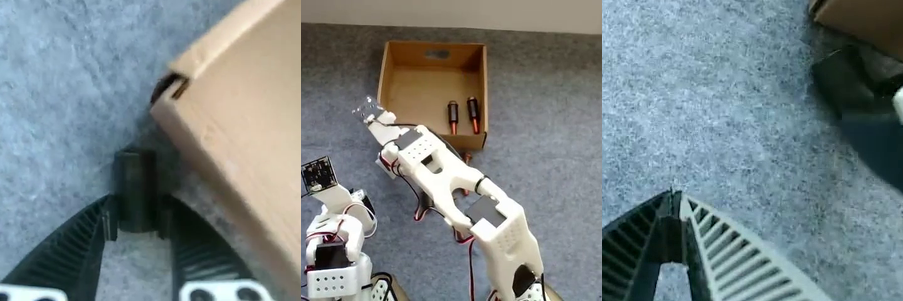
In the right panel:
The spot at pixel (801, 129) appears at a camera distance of 17.3 centimetres.
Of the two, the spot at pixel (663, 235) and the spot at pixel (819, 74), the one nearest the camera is the spot at pixel (663, 235).
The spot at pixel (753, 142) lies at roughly 16.6 centimetres from the camera.
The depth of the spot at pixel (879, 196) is 17.6 centimetres.
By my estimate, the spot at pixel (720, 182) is 15.9 centimetres from the camera.
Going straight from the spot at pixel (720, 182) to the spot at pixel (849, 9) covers 8.0 centimetres.
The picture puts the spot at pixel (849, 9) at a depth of 17.2 centimetres.
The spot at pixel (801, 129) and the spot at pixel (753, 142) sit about 2.0 centimetres from each other.
